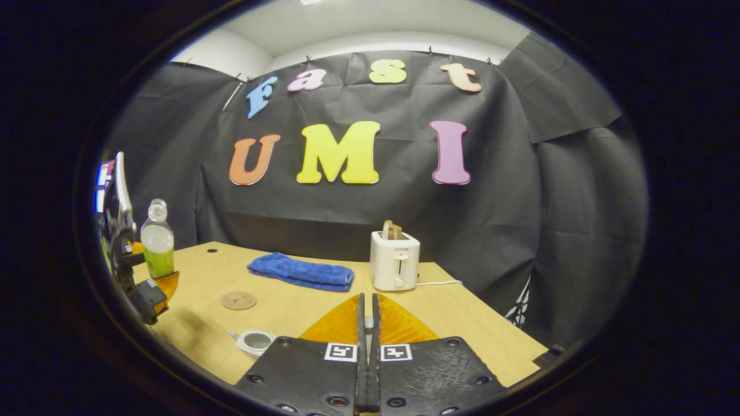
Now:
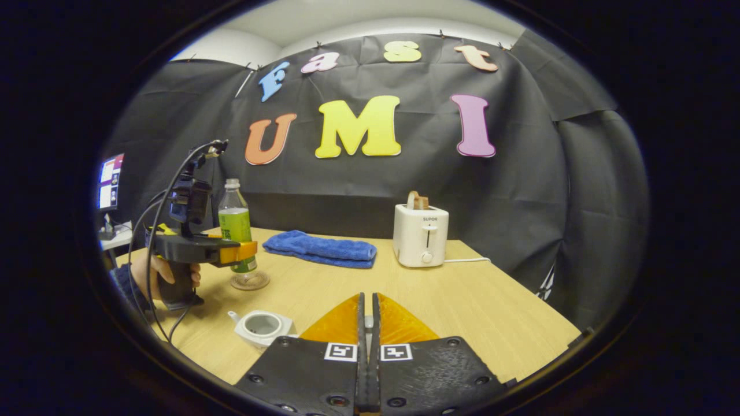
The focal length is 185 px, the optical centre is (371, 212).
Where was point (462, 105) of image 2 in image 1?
[440, 131]
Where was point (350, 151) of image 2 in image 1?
[330, 178]
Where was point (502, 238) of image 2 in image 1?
[475, 260]
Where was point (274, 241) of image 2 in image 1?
[258, 264]
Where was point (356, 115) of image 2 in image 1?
[337, 141]
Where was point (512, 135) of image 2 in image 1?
[489, 160]
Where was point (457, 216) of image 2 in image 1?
[430, 241]
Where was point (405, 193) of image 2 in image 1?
[381, 221]
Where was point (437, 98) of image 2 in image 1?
[417, 124]
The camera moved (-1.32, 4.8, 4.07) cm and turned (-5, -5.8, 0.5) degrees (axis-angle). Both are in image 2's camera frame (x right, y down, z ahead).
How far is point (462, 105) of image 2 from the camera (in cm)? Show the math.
In image 1: (440, 131)
Lens distortion: too large to triangulate
Depth ≈ 55.2 cm
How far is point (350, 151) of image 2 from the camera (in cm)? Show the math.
In image 1: (330, 178)
Lens distortion: too large to triangulate
Depth ≈ 70.8 cm
